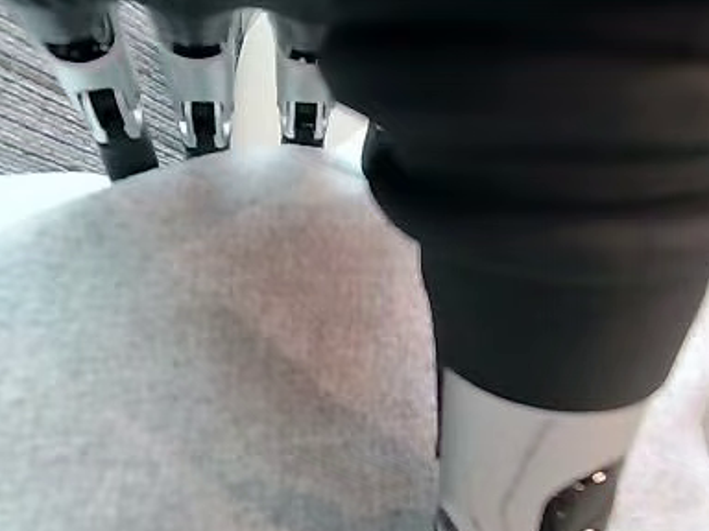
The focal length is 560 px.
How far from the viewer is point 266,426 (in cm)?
11.4

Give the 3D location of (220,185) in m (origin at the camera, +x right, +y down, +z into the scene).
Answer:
(-0.034, -0.020, 0.138)

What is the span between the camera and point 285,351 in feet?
0.40

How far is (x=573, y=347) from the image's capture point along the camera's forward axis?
0.207ft

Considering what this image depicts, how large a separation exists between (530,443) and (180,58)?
0.11 metres

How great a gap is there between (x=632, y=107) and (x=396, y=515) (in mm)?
86

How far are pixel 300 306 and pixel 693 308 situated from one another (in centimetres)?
7.9

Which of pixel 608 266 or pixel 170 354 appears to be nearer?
pixel 608 266

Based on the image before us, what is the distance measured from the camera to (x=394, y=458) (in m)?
0.11

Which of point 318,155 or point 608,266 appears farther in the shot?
point 318,155

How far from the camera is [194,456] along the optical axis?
111 mm

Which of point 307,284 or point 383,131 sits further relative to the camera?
point 307,284

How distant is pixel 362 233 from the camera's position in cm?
13.4

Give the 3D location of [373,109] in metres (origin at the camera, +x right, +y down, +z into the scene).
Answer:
(0.002, -0.016, 0.059)

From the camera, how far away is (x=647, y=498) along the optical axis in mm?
124

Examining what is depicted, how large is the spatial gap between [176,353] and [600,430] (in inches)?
3.48

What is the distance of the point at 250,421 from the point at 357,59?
0.269 feet

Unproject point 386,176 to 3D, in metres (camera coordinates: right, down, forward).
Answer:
(0.003, -0.010, 0.066)

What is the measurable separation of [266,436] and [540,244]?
77 mm

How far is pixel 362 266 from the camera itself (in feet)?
0.42

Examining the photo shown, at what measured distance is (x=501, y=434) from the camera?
0.237 feet
